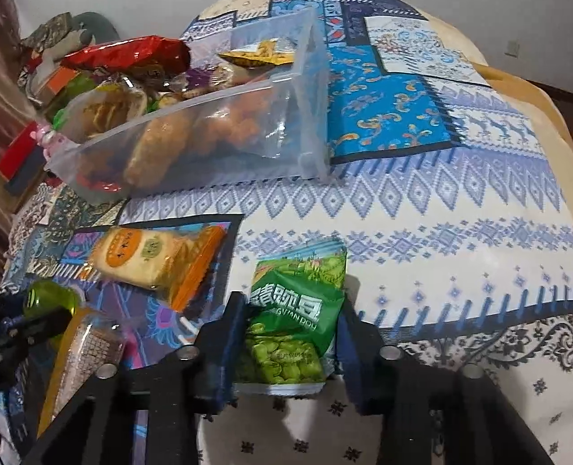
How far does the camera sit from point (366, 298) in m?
0.12

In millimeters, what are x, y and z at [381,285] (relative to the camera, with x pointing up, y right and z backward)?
(-25, 45, -125)

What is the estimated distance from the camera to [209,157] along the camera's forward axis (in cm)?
17.0

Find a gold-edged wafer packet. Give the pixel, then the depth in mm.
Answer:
(79, 353), 108 mm

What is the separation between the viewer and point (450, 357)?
0.09 metres

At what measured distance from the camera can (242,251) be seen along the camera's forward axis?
15.4 cm

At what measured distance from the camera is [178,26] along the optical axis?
3.666ft

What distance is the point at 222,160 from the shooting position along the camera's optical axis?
17.1 cm

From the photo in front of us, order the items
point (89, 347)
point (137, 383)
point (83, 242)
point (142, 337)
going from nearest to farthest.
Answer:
point (137, 383) → point (89, 347) → point (142, 337) → point (83, 242)

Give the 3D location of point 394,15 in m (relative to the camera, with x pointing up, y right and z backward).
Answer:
(0.378, 0.187, -0.344)

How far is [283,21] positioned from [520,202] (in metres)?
0.24

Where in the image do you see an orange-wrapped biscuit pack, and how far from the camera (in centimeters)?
[150, 260], 13.9 centimeters

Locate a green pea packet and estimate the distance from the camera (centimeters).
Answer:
[289,321], 10.0 centimeters

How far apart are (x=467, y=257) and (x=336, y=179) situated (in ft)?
0.30

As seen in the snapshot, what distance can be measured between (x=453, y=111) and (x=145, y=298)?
248 millimetres

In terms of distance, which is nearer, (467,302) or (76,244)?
(467,302)

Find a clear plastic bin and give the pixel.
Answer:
[312,125]

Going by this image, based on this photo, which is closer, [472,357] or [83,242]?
[472,357]

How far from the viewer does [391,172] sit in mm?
161

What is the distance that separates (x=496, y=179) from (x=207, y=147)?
0.18 meters

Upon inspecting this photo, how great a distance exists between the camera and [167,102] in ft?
0.57
